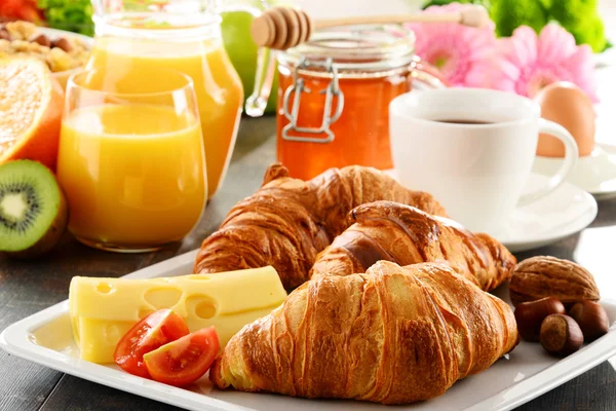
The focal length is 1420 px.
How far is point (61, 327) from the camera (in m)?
0.720
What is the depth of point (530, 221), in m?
0.872
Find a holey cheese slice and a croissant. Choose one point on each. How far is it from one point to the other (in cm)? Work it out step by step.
Holey cheese slice: pixel (176, 294), depth ~ 71.8 cm
Croissant: pixel (370, 338), depth ~ 65.2 cm
Gap across the image ~ 9.7 cm
Depth gap = 71.8 - 65.2 = 6.6 cm
Distance = sqrt(gap across the image**2 + depth gap**2) = sqrt(9.7**2 + 6.6**2) = 11.7 cm
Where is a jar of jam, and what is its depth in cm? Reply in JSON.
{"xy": [339, 97], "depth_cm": 89.9}
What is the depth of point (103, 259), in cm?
85.2
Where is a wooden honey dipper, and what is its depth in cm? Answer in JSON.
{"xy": [302, 25], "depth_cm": 91.4}
